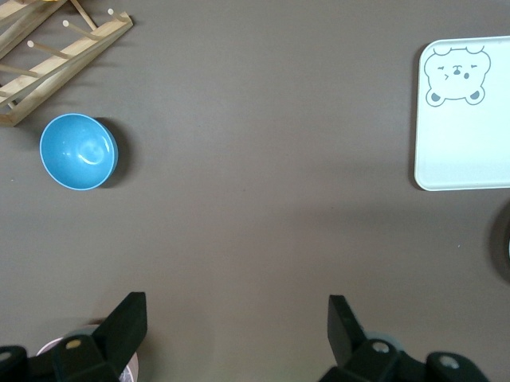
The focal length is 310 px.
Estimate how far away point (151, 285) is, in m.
0.64
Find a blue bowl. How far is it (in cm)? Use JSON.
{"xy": [78, 147], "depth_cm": 57.1}
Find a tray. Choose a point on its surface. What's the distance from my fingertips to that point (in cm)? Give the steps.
Where the fingertips would meet: pixel (238, 311), depth ≈ 16.4 cm
Tray: pixel (463, 119), depth ≈ 56.1 cm
Ahead = object depth - fingertip depth = 56.1 - 16.4 = 39.7 cm
Right of the fingertips ≈ 38.8 cm
Down from the fingertips ≈ -20.0 cm
Straight-line distance = sqrt(ahead^2 + right^2 + down^2) = sqrt(39.7^2 + 38.8^2 + (-20.0)^2) = 59.0 cm
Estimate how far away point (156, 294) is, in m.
0.64
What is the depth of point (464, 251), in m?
0.61
